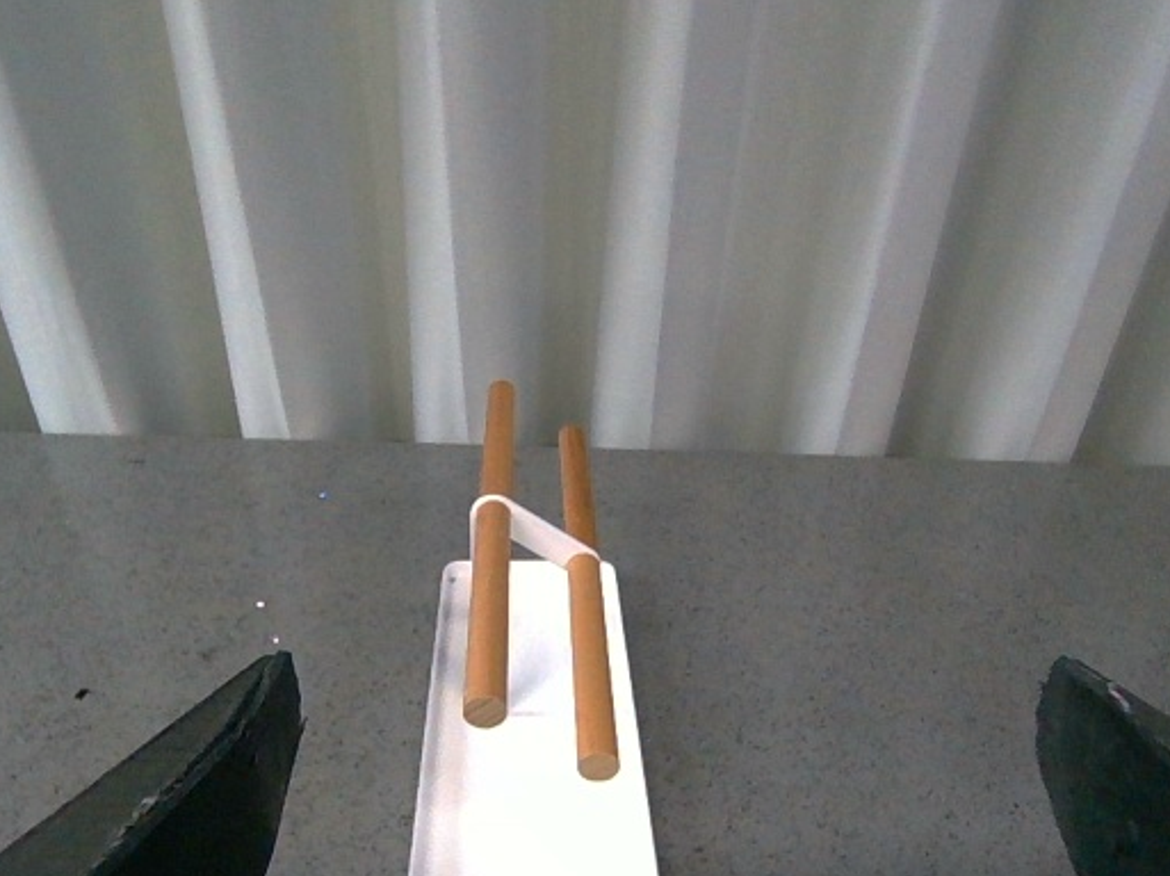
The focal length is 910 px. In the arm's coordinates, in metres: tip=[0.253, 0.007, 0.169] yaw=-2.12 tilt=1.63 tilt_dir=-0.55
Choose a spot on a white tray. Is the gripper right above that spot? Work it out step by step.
White tray: at (523, 842)
Where the gripper would land: below the image
Gap right in the image ≈ -0.023 m
Gap up in the image ≈ 0.212 m
Image right, in the arm's axes = (cos(yaw), sin(yaw)) = (cos(-2.12), sin(-2.12)) = (-0.522, -0.853)
Image up, in the arm's axes = (-sin(yaw), cos(yaw)) = (0.853, -0.522)
Move = gap right × image right + gap up × image up = -0.023 × (-0.522, -0.853) + 0.212 × (0.853, -0.522) = (0.193, -0.091) m
Goal = tip + move = (0.253, 0.007) + (0.193, -0.091) = (0.446, -0.084) m
Length of the move = √(0.193² + (-0.091)²) = 0.213 m
Lined up (within 0.02 m)? 0.213 ≥ 0.02, so no
